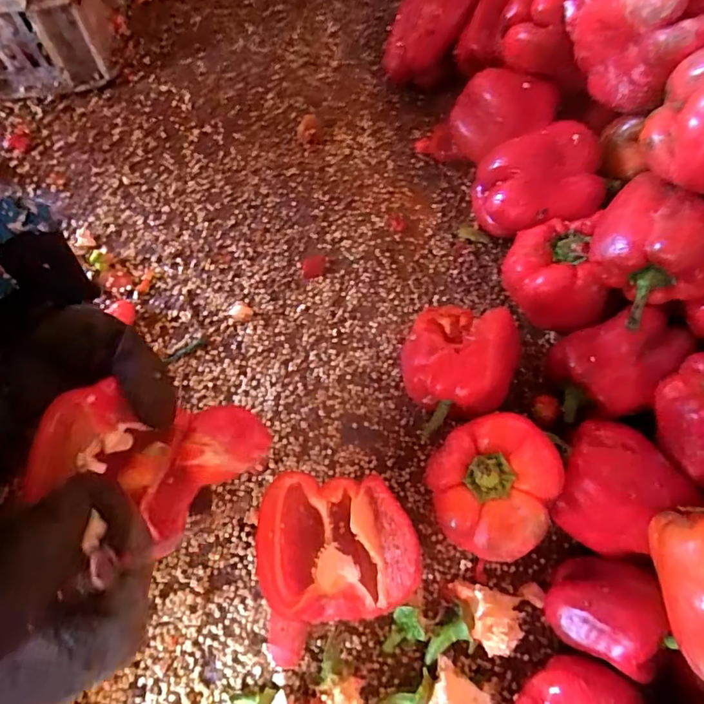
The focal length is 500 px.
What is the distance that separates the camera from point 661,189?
36.8 cm

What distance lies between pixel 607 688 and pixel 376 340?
0.306 metres

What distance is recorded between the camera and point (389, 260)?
498 mm

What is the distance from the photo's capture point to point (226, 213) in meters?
0.507

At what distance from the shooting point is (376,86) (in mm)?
579

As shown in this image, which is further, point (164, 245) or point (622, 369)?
point (164, 245)

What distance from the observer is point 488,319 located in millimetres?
399

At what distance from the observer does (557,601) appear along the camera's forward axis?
0.353 m

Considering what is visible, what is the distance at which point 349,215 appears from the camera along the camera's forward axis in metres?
0.512

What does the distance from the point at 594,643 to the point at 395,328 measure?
0.283m

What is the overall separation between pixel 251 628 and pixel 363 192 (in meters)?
0.412

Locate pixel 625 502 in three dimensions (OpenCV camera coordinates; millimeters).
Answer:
(196, 108, 360)

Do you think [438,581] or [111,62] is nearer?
[438,581]

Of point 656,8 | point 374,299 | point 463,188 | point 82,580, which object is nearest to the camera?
point 82,580

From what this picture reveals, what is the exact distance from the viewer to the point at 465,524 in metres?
0.352

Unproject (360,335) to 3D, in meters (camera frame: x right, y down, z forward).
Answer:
(0.008, -0.015, 0.466)

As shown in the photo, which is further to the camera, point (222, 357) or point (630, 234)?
point (222, 357)

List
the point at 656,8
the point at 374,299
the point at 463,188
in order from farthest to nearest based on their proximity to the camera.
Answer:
1. the point at 463,188
2. the point at 374,299
3. the point at 656,8

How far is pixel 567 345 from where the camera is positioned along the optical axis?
16.92 inches

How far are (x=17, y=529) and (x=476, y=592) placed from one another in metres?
0.304

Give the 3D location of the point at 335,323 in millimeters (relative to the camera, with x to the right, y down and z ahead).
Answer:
(-15, -27, 466)

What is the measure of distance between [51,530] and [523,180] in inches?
17.34

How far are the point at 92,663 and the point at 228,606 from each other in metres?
0.171
